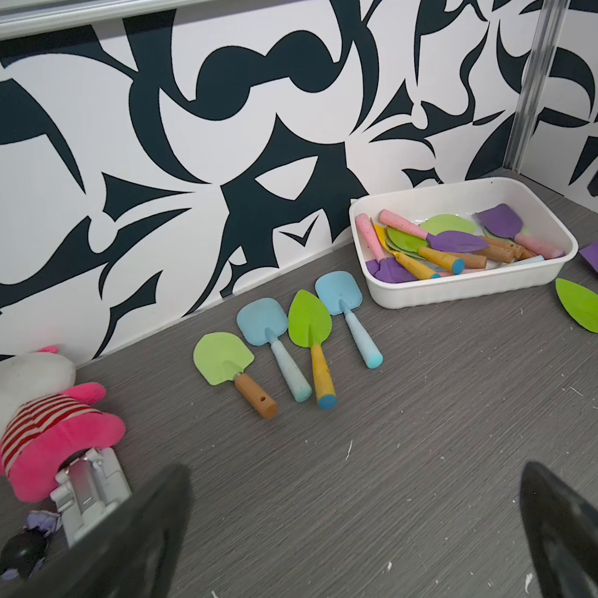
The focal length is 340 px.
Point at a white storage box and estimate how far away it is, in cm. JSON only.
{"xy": [464, 199], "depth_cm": 69.6}
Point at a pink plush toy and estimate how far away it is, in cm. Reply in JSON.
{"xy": [25, 416], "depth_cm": 39.3}
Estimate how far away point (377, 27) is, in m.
0.535
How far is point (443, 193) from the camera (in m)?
0.685
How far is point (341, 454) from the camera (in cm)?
42.0
